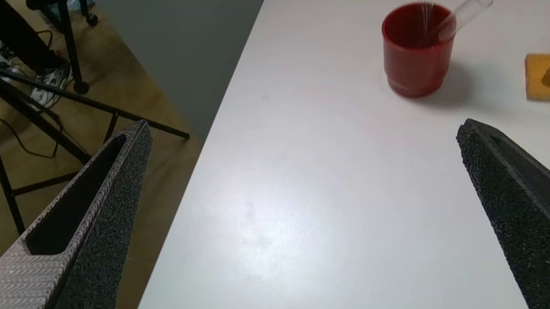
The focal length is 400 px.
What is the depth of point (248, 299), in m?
0.422
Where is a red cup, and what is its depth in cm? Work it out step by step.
Pixel: (417, 59)
Endpoints: (416, 3), (421, 96)
Span in pixels = sqrt((421 - 416)**2 + (96 - 3)**2) = 93 px
True span ~ 11.2 cm
Depth = focal length * true span / span in pixels = 400 * 11.2 / 93 = 48.2 cm
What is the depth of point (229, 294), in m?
0.429
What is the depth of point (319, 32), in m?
0.614
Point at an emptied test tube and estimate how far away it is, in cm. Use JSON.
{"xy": [477, 3], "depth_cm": 40.2}
